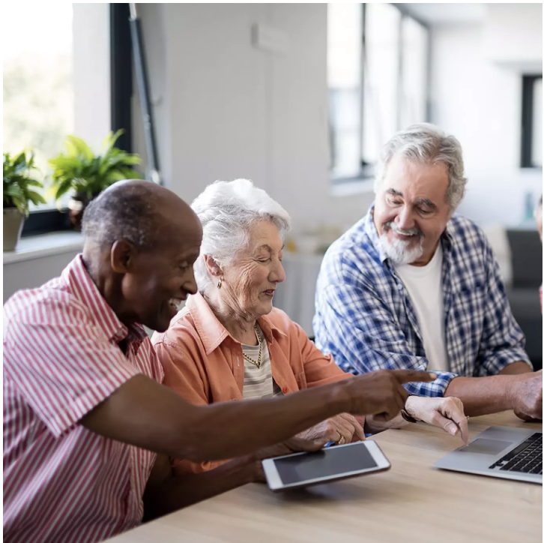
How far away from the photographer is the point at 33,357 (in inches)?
40.3

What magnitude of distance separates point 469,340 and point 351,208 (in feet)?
12.7

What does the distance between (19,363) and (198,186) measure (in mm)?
2854

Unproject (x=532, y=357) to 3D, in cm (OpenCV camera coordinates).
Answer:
(138, 46, 382)

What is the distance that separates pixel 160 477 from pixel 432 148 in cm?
118

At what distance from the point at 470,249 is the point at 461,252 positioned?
4cm

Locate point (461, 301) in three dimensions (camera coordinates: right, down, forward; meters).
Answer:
(0.55, 0.09, 2.07)

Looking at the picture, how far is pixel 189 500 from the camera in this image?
1.34 metres

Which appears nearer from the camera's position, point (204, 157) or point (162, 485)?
point (162, 485)

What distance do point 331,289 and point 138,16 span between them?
7.11ft

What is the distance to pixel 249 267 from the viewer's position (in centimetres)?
163

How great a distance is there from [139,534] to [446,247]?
138 centimetres

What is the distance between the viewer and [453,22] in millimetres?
7625

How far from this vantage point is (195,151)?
3.80m

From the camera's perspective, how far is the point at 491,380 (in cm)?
166

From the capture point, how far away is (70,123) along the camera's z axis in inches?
127

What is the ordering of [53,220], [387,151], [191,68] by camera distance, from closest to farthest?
[387,151] → [53,220] → [191,68]

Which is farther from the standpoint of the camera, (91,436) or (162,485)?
(162,485)

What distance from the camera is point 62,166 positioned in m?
2.88

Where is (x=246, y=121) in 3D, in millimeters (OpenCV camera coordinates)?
(-150, -895, 4277)

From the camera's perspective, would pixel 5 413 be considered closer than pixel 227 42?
Yes

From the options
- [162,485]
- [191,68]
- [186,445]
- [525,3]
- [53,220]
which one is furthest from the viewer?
[525,3]

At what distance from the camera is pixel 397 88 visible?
24.1ft
